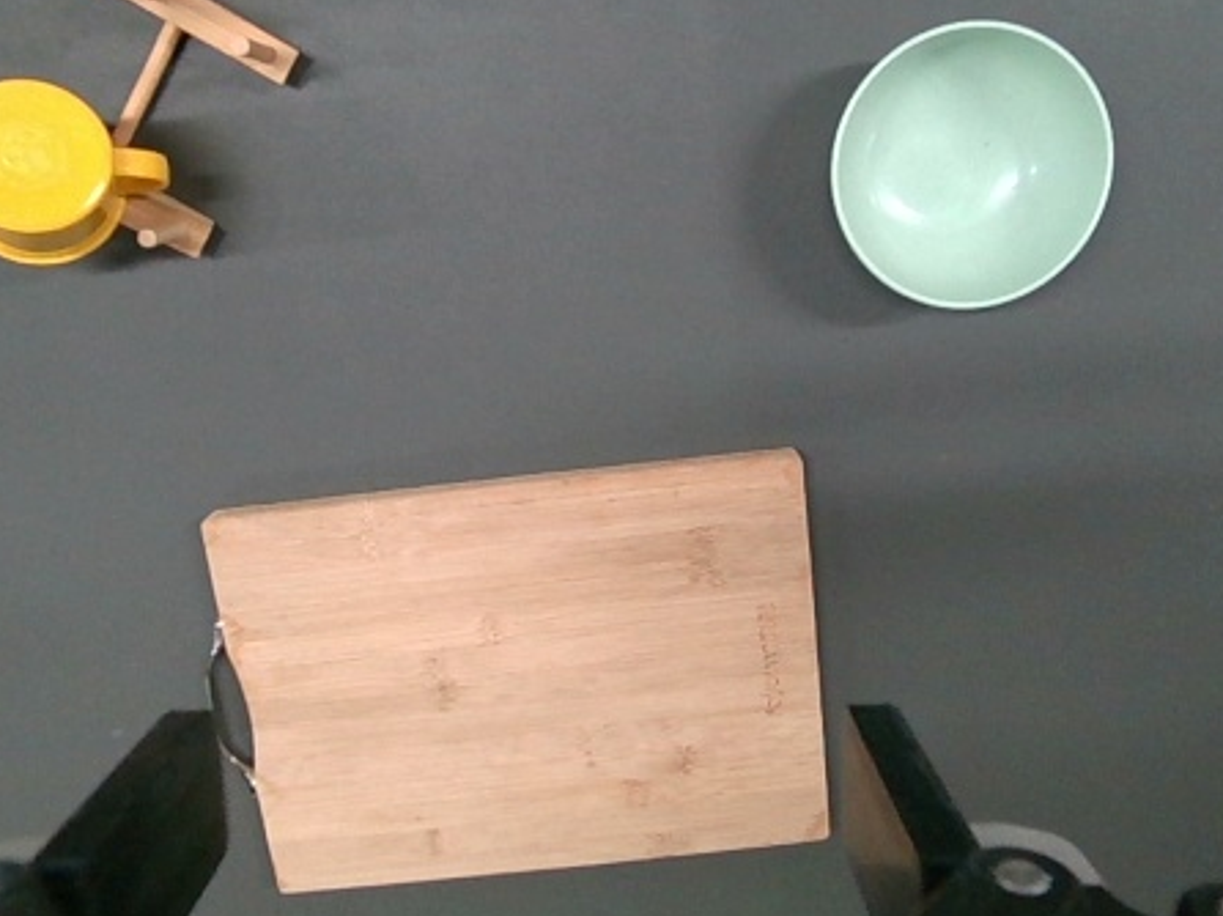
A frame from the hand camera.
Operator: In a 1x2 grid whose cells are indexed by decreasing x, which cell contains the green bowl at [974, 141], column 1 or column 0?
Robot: column 0
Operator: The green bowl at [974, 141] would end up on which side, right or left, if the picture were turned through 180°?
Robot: left
